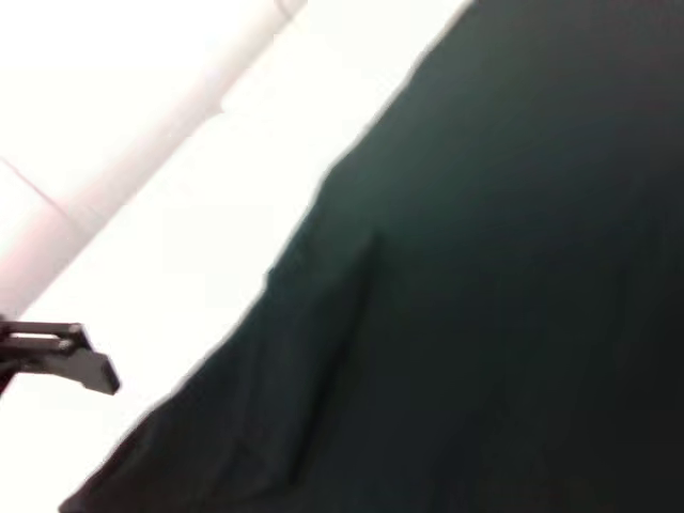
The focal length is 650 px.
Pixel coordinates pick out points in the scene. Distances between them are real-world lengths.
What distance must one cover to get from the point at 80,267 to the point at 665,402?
1.948 ft

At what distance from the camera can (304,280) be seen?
0.47 metres

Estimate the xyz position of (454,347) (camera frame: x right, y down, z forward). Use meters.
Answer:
(0.061, 0.051, 0.371)

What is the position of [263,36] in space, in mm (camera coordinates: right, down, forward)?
(-114, -298, 875)

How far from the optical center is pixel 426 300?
1.333ft

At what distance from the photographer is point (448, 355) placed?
0.37 meters

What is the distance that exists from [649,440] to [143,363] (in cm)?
37.8

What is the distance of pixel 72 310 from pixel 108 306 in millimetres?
58

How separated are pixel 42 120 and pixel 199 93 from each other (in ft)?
0.63

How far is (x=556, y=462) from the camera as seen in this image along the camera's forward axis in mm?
300

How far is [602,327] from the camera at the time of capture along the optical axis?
1.093ft

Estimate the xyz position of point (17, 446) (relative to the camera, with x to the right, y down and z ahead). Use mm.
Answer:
(-272, 154, 537)

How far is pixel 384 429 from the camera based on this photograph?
14.16 inches

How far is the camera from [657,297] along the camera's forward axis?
0.33m

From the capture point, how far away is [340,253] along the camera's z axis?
18.73 inches

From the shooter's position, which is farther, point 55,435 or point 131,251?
point 131,251

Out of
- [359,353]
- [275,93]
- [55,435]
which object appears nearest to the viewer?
[359,353]

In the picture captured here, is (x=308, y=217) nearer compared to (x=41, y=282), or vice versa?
(x=308, y=217)

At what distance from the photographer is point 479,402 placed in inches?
13.40

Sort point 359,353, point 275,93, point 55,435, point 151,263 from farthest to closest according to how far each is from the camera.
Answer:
1. point 275,93
2. point 151,263
3. point 55,435
4. point 359,353

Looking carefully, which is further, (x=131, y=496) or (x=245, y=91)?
(x=245, y=91)

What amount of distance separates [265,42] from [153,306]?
457mm

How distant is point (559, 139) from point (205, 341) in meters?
0.30
